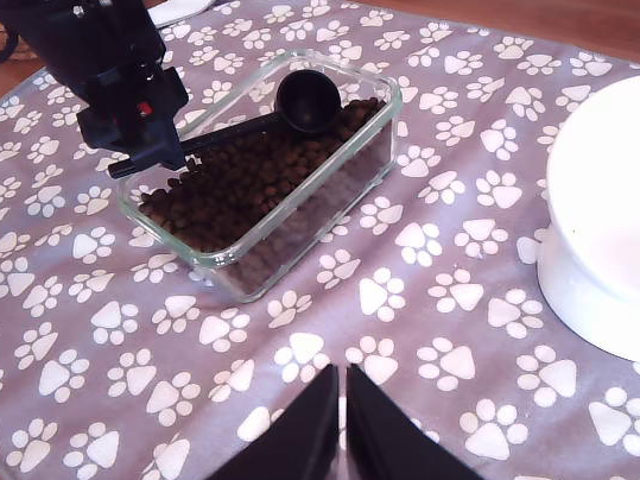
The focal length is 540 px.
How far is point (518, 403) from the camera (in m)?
0.28
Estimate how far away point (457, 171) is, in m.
0.38
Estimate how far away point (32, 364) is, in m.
0.36
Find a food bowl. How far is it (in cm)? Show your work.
Position in the image: (634, 207)
Endpoints: (621, 81), (621, 357)
Size in pixels = 357 - 81 = 276 px
Actual size ≈ 14.4 cm
Depth = focal length × actual size / size in pixels = 540 × 14.4 / 276 = 28.2 cm
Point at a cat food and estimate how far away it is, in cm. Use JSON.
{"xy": [244, 176], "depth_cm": 37.6}
